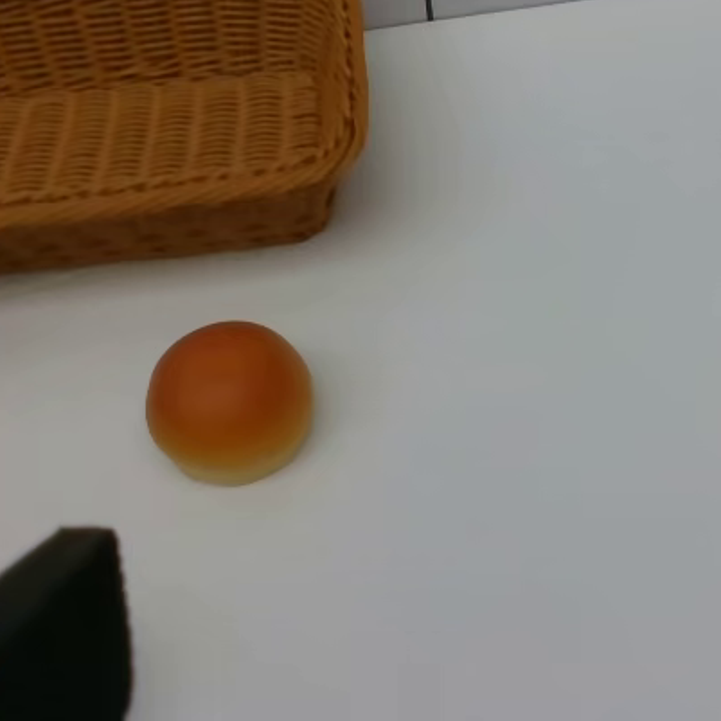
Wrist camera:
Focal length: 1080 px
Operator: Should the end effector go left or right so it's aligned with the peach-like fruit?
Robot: With respect to the fingers, the peach-like fruit is located on the left.
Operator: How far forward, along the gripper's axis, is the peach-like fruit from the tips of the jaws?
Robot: Only counting the approach direction, the peach-like fruit is forward of the fingertip plane by 27.6 centimetres.
